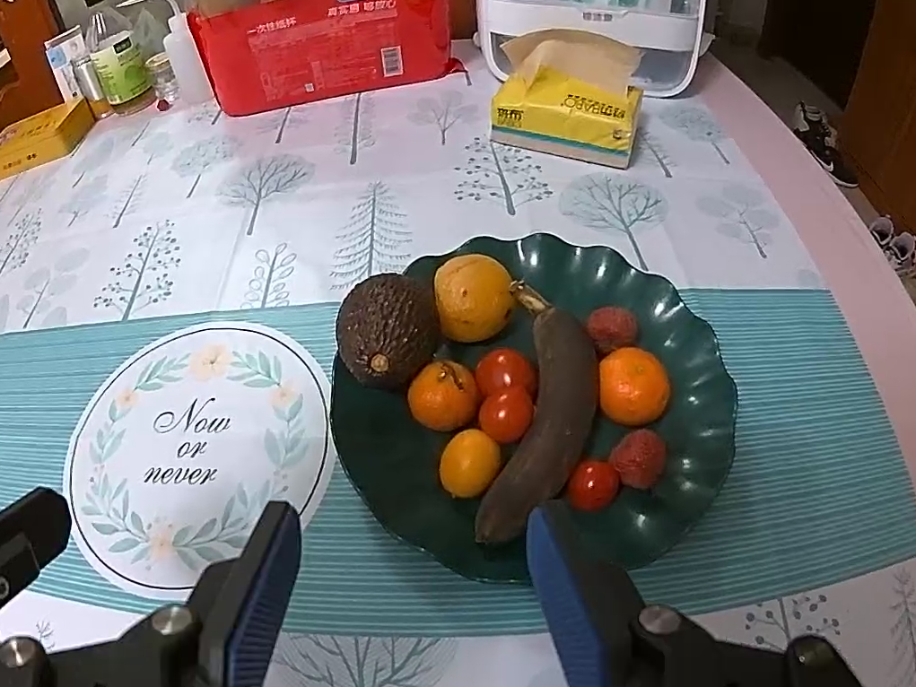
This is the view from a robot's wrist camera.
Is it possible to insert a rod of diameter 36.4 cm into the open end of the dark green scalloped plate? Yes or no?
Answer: no
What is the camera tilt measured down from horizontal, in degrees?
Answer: 52 deg
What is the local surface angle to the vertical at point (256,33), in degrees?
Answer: 6 deg
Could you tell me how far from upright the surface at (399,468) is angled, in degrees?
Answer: 67 deg
